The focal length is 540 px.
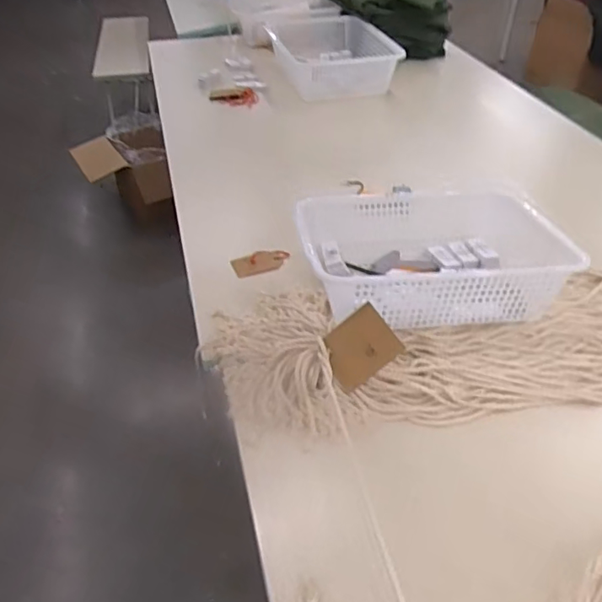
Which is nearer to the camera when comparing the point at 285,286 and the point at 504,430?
the point at 504,430

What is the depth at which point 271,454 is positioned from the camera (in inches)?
29.30

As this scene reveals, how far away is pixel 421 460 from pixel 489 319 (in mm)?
267

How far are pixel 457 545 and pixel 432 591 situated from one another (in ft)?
0.23

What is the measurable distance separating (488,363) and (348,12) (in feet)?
5.43

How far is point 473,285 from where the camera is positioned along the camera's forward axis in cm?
86.0

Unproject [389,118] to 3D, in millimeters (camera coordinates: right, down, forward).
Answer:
(303, -622, 1826)

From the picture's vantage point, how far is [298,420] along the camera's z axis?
77.2 centimetres

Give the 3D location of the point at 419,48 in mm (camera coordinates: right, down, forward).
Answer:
(444, -946, 2008)

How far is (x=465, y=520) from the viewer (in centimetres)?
74.8

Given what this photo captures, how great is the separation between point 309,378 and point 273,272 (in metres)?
0.32

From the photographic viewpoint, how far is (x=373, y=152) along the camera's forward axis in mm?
1802

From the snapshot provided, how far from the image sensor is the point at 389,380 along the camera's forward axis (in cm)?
81.0

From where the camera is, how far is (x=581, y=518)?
2.442 feet

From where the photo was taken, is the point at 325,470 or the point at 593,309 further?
the point at 593,309

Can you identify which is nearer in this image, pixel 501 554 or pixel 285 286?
pixel 501 554

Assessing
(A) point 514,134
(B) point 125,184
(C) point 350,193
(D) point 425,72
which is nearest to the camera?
(C) point 350,193

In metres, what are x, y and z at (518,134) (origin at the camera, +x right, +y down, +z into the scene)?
(0.715, -0.546, 1.758)

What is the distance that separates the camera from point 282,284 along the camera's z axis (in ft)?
3.37

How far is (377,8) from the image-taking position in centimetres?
179.2

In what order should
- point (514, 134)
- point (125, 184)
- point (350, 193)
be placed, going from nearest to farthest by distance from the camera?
point (350, 193), point (514, 134), point (125, 184)

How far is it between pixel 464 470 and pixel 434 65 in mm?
1712

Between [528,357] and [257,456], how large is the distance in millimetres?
455
